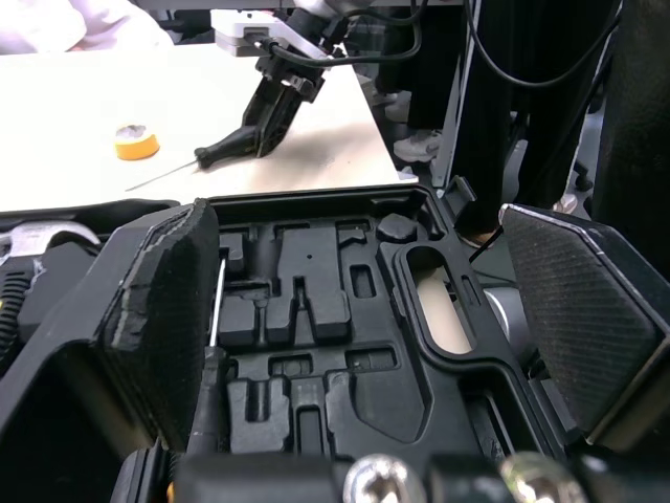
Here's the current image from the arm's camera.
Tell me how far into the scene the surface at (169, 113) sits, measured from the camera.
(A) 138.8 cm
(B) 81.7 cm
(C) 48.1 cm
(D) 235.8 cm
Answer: (C)
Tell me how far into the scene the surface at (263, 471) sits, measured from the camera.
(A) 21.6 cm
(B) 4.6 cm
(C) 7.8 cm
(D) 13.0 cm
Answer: (B)
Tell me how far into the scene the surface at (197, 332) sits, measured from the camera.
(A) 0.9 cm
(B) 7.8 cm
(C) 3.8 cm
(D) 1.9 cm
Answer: (B)
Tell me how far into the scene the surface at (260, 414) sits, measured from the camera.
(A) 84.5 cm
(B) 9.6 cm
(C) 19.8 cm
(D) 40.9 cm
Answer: (C)
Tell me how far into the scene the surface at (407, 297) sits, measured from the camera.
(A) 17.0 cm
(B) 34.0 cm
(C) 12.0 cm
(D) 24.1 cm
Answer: (D)
